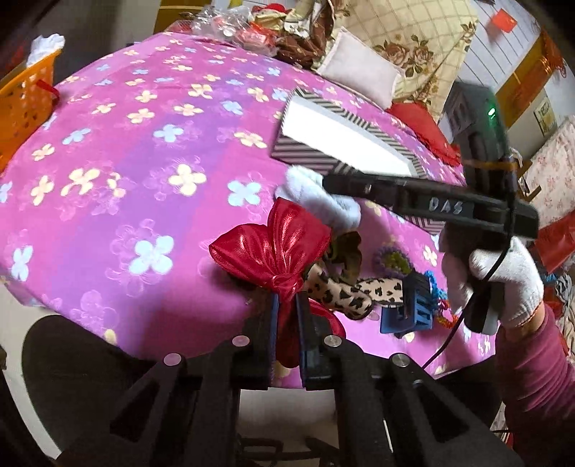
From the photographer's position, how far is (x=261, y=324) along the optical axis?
0.085 m

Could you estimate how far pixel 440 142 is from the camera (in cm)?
74.1

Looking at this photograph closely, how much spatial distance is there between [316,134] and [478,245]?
310 mm

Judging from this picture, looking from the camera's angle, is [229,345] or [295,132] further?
[295,132]

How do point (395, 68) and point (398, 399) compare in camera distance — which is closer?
point (398, 399)

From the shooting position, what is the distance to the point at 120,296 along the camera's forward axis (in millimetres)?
128

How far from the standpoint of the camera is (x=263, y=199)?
230mm

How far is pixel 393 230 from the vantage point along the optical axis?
0.300m

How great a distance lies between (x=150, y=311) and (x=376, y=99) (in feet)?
3.713

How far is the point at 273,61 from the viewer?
0.564 m

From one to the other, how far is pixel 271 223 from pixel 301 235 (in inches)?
0.78

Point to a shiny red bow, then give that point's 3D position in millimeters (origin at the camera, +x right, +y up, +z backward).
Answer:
(273,248), at (-8, -4, -126)

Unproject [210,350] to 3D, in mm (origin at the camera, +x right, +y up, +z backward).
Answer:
(-56, -78, -139)

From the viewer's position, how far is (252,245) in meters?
0.123

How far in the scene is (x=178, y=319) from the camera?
0.140m

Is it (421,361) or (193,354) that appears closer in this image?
(193,354)

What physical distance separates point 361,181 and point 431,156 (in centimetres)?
80.5

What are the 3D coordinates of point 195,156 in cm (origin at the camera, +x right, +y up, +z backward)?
(-10.5, 9.6, -22.3)
